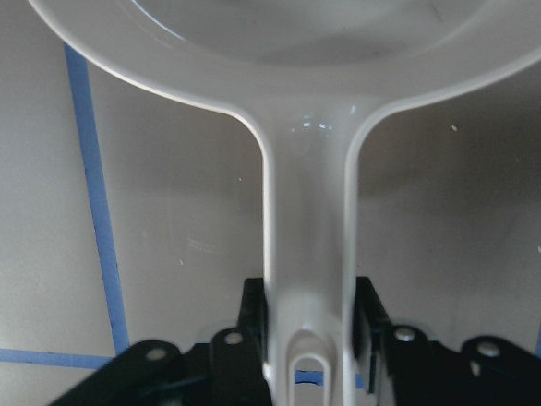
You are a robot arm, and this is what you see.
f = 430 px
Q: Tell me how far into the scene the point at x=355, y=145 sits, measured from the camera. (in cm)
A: Around 14.5 centimeters
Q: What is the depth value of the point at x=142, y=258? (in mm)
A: Around 236 millimeters
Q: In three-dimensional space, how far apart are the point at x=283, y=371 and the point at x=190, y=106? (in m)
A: Around 0.126 meters
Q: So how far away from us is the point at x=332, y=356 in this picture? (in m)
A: Around 0.153 meters
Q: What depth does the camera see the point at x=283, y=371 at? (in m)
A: Around 0.155 meters
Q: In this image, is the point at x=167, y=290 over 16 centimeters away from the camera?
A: Yes
